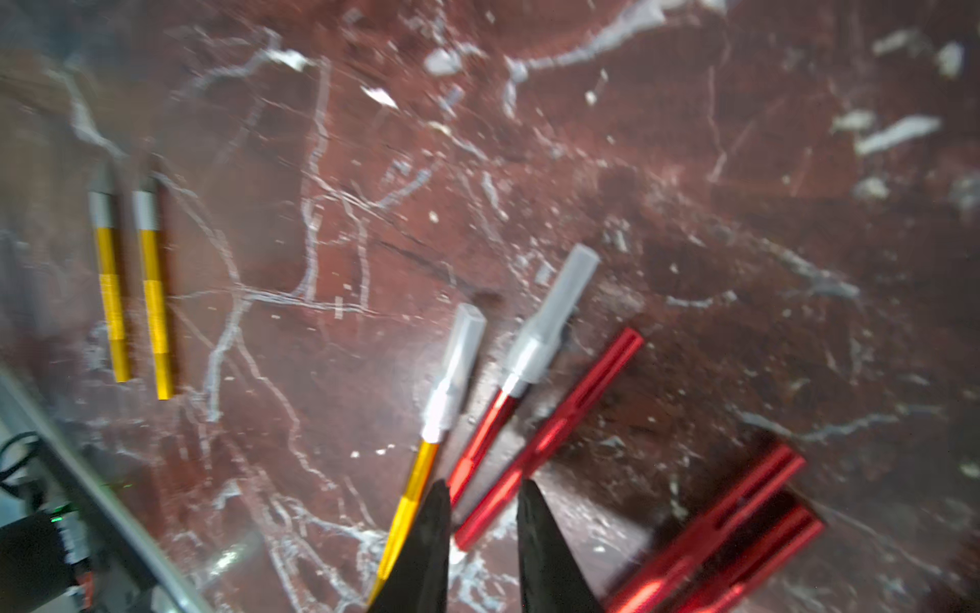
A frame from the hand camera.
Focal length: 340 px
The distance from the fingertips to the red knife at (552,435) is 2.7 centimetres.
